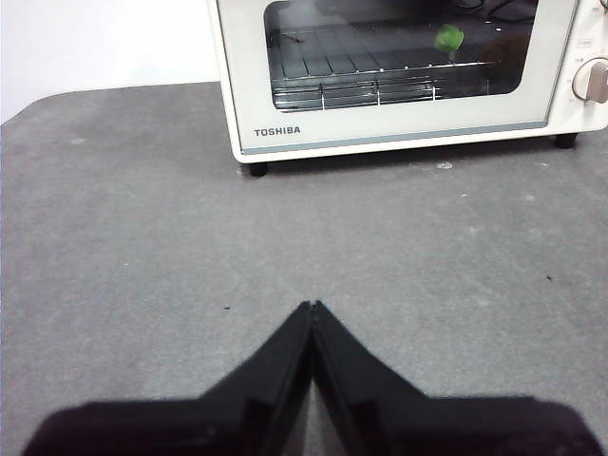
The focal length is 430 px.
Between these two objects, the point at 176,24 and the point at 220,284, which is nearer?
the point at 220,284

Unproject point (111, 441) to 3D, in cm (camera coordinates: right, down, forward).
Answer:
(-2.4, 2.5, 5.2)

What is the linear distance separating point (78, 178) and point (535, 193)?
0.446 metres

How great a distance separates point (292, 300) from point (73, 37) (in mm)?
631

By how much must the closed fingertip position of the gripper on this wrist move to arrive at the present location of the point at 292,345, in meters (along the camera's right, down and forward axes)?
(-0.005, -0.003, -0.023)

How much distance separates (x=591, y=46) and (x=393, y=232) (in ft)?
0.773

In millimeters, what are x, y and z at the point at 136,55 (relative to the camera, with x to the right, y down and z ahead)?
(-282, -279, 698)

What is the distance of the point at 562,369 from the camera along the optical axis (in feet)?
0.775

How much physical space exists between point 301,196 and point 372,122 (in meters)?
0.095

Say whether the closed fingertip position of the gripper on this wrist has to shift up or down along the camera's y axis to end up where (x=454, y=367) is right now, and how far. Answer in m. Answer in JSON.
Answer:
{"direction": "down", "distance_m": 0.048}

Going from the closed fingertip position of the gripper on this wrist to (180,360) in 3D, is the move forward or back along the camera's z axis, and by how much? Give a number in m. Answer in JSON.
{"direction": "forward", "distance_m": 0.133}

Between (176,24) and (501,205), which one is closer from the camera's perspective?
(501,205)

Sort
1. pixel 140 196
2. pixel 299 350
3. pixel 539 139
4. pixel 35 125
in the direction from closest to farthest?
pixel 299 350 → pixel 140 196 → pixel 539 139 → pixel 35 125

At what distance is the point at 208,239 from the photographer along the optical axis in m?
0.351

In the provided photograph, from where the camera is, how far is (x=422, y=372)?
0.239 metres

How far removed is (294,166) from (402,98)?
126 mm

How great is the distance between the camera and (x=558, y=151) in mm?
441

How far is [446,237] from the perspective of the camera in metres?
0.336

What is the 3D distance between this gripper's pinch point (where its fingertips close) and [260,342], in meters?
0.149

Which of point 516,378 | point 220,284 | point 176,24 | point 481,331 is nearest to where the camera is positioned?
point 516,378

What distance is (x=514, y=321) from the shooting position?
0.870 ft

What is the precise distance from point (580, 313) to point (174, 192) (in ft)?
1.134

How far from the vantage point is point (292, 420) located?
3.56 inches

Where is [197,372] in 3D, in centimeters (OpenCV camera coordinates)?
(-6.5, 8.2, 24.7)

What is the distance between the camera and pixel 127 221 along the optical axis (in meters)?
0.380

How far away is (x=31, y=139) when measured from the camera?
0.549 meters

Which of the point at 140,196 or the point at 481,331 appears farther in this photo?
the point at 140,196
